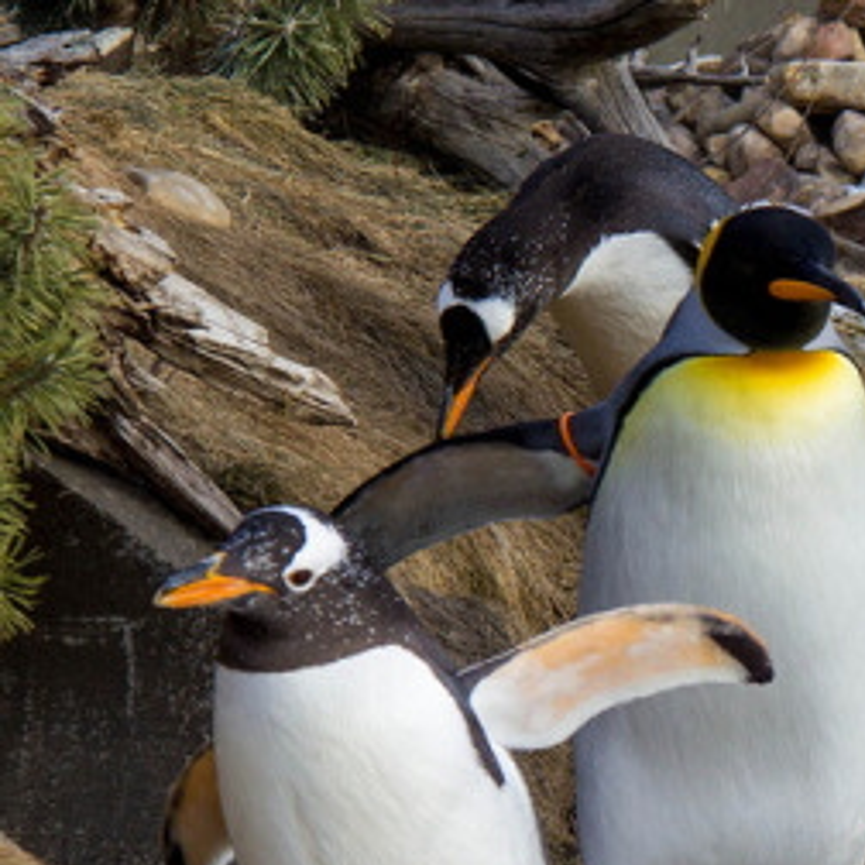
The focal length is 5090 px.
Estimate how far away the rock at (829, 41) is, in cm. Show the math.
Endpoints: (806, 41), (861, 41)
True span ≈ 21.8 cm
Span in the image = 861 − 806 = 55 px
Distance = focal length × true span ÷ span in the image = 5090 × 21.8 ÷ 55 = 2017.5 cm
